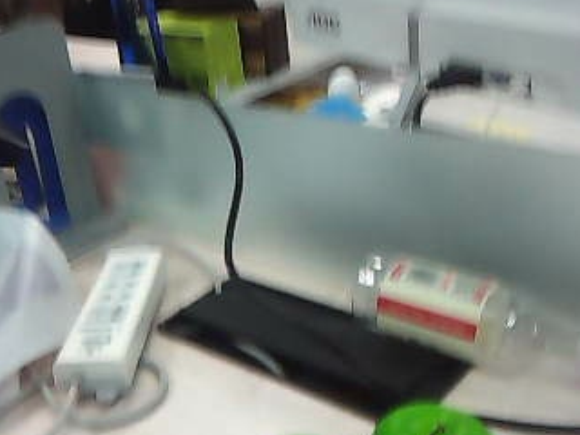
Of pixel (376, 410) and pixel (319, 305), the camera is closer to pixel (376, 410).
Comparing pixel (446, 419) with pixel (347, 269), the nearer to the camera is pixel (446, 419).
Of pixel (455, 272) and pixel (191, 299), the camera is farther from pixel (191, 299).
